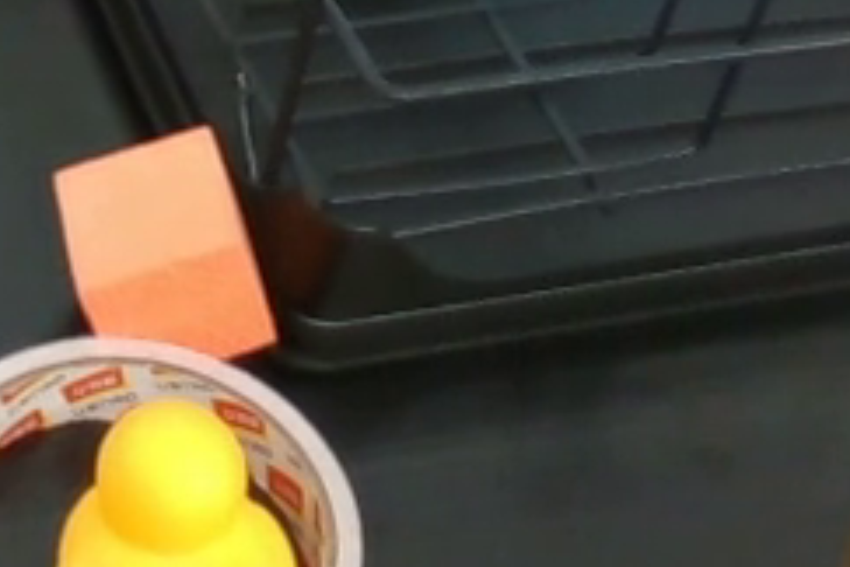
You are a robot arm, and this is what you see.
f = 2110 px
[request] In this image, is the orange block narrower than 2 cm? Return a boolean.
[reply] false
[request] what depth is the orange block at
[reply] 46.7 cm
